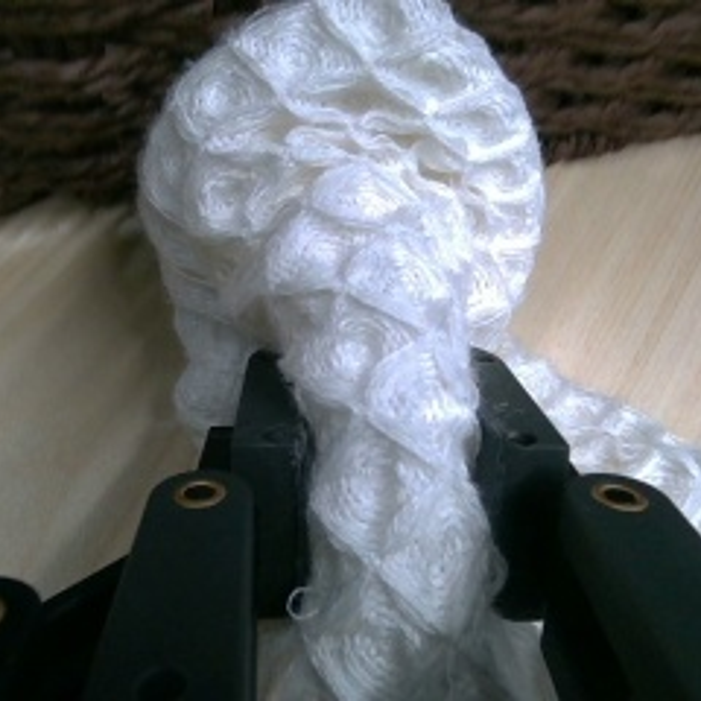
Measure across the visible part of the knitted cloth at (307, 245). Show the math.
Physical size ≈ 7.2 cm
Edge pixels: (200, 63), (502, 573)
Apparent size = sqrt((502 - 200)^2 + (573 - 63)^2) = 593 px
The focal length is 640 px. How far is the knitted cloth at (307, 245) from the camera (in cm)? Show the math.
Depth = focal length * physical size / apparent size = 640 * 7.2 / 593 = 7.8 cm
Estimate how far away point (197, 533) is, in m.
0.06
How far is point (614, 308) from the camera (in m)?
0.15
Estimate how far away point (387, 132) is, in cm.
8.0
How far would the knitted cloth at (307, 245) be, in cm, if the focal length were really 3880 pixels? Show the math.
Depth = focal length * physical size / apparent size = 3880 * 7.2 / 593 = 47.1 cm
